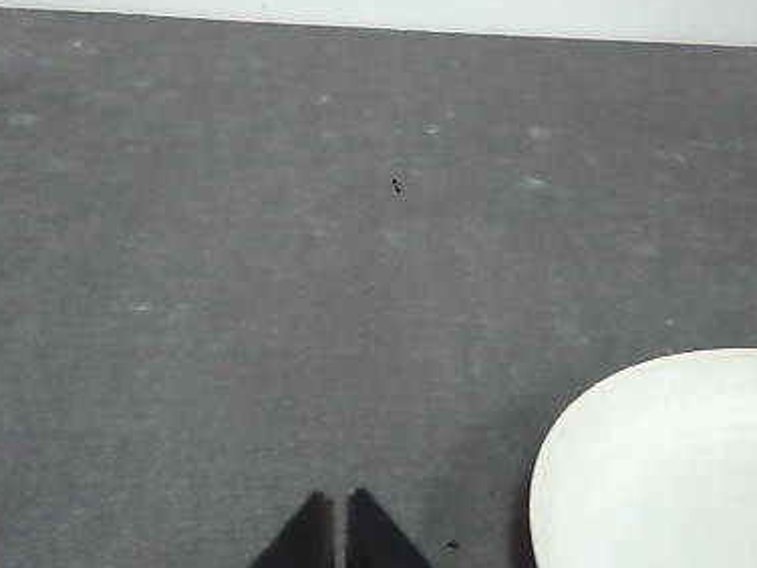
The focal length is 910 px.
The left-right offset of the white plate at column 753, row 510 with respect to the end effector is 133 mm right.
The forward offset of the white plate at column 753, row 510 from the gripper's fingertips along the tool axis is 151 mm.
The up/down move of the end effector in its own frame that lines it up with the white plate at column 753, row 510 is 98 mm down.
